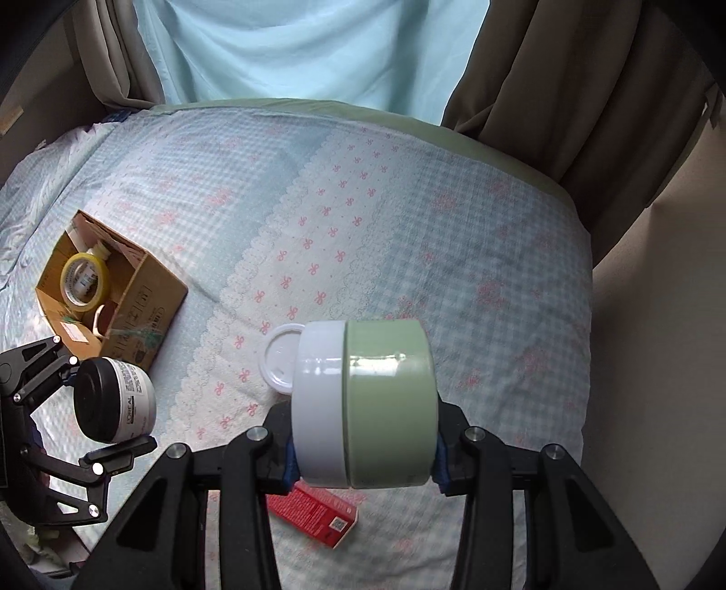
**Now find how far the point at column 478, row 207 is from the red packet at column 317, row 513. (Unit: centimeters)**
44.1 cm

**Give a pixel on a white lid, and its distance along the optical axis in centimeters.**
column 281, row 360, 24.8 cm

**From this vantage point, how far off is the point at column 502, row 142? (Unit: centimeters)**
45.4 cm

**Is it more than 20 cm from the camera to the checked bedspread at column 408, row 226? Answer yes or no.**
yes

